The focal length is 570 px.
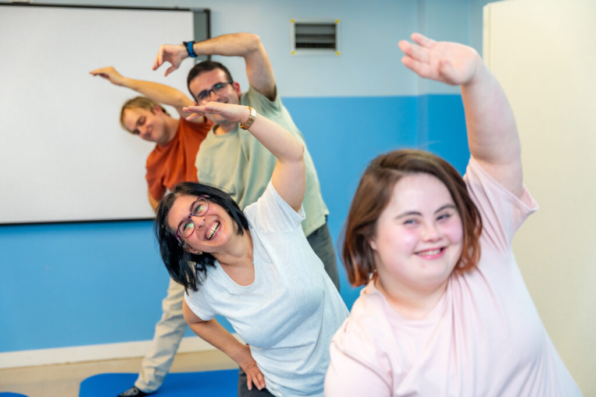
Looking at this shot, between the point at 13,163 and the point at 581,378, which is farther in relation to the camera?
the point at 13,163

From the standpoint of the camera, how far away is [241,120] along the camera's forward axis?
1.59 m

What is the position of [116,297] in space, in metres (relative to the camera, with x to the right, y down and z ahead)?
(-1.13, 0.62, 3.53)

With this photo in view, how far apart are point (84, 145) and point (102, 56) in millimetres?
529

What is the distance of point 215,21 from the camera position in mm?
3404

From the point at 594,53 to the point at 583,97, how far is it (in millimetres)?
158

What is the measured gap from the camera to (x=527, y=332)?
108 cm

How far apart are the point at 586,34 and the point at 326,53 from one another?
175 cm

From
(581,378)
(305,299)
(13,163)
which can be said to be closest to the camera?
(305,299)

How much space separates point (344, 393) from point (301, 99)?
8.72ft

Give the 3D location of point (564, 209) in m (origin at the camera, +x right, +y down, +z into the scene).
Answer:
(1.05, 0.04, 2.23)

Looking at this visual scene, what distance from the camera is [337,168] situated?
3.65 m

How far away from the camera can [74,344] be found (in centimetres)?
354

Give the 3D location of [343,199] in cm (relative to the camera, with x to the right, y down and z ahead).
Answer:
(29, 1, 367)

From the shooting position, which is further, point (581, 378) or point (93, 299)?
point (93, 299)

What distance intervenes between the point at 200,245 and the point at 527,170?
1.45 meters

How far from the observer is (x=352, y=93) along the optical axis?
3617 millimetres

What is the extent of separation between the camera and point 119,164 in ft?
11.2

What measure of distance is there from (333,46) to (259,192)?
1583 mm

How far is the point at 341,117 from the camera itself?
362 cm

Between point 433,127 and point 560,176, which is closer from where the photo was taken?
point 560,176

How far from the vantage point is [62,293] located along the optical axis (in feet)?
11.4

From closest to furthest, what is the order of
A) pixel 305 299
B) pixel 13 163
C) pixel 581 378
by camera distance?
pixel 305 299, pixel 581 378, pixel 13 163
